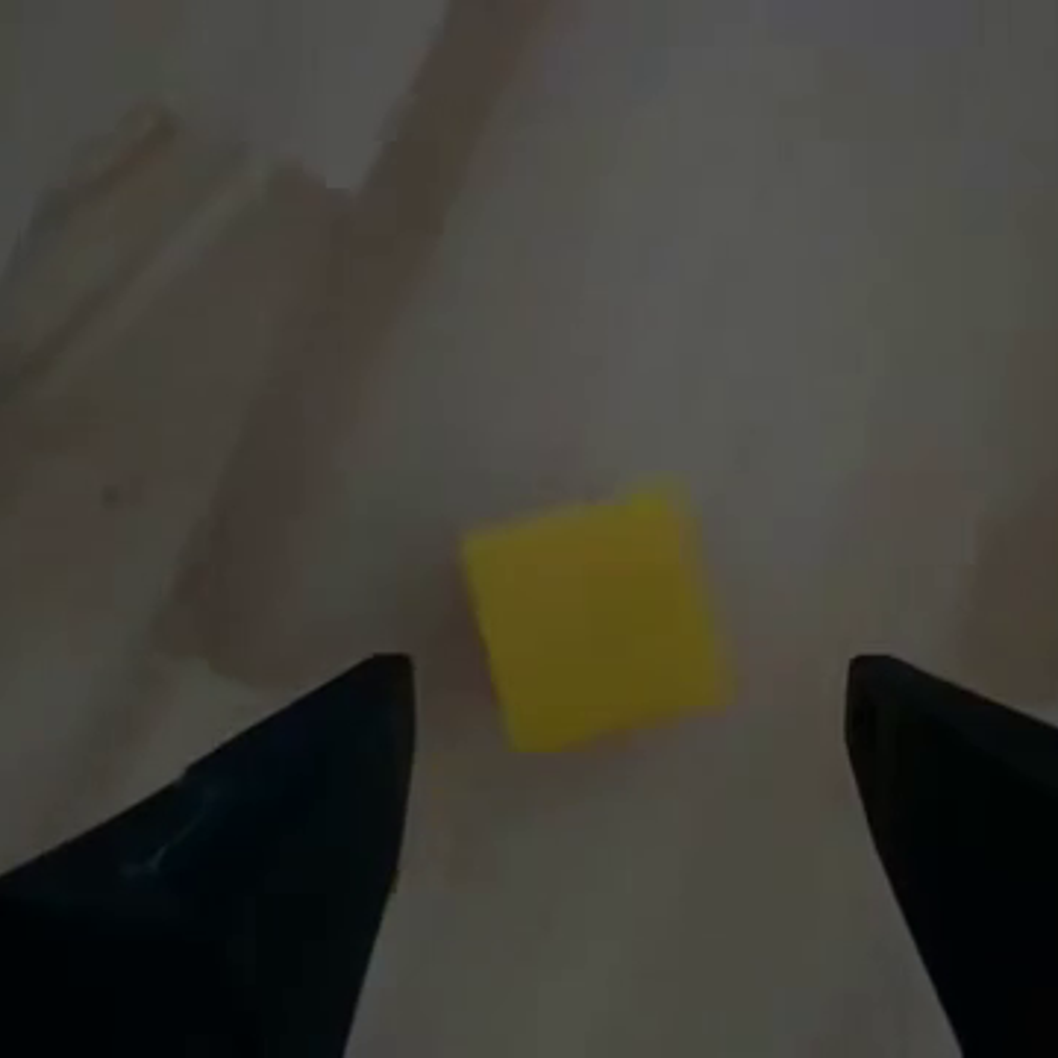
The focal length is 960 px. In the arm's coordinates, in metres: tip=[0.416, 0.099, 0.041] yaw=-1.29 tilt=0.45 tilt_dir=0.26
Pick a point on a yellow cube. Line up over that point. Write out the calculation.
Yellow cube: at (598, 615)
Spot straight below the gripper: (625, 685)
Error right in the image ≈ -0.004 m
Error up in the image ≈ 0.009 m
Image right, in the arm's axes = (cos(yaw), sin(yaw)) = (cos(-1.29), sin(-1.29)) = (0.277, -0.961)
Image up, in the arm's axes = (-sin(yaw), cos(yaw)) = (0.961, 0.277)
Move = error right * image right + error up * image up = -0.004 * (0.277, -0.961) + 0.009 * (0.961, 0.277) = (0.008, 0.006) m
New position = tip + move = (0.416, 0.099) + (0.008, 0.006) = (0.424, 0.105) m
Distance to move = sqrt(0.008^2 + 0.006^2) = 0.010 m
Lined up before moving (within 0.02 m)? 0.010 < 0.02, so yes
